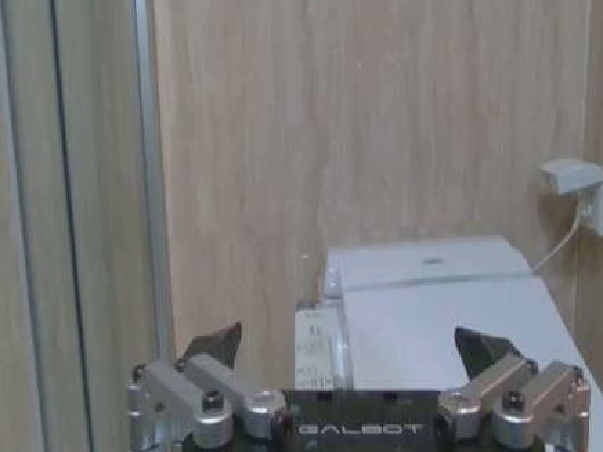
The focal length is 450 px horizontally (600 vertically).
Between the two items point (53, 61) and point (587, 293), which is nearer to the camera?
point (53, 61)

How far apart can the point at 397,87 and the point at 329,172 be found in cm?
22.3

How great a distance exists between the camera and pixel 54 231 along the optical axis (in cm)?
62.3

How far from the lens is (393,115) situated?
1056 mm

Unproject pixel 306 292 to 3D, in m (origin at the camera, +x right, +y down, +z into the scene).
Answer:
(0.011, 0.120, 1.089)

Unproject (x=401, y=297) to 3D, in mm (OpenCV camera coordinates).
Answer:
(176, 95, 780)

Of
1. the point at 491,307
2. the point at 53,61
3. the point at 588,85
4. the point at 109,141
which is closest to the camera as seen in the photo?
the point at 53,61

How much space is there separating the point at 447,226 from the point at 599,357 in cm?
46.8

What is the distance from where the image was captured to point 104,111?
85.0 cm

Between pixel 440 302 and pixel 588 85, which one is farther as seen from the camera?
pixel 588 85

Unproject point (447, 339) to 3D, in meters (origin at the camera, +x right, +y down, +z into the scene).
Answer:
(0.238, 0.140, 0.722)

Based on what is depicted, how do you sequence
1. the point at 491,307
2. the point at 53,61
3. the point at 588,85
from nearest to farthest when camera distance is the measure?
the point at 53,61, the point at 491,307, the point at 588,85

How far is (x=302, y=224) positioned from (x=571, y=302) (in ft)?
2.383

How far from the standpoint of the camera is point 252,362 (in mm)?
1090

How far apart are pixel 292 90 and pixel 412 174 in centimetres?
32.7

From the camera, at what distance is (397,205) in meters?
1.074

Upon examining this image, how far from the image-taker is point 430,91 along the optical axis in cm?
104.8

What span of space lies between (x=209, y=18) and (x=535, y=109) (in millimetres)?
796

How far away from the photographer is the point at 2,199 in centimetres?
102.6

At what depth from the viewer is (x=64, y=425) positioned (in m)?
0.661

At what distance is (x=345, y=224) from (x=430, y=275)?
31.4cm

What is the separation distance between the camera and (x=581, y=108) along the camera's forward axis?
1.033 m

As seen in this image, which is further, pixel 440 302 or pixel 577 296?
pixel 577 296
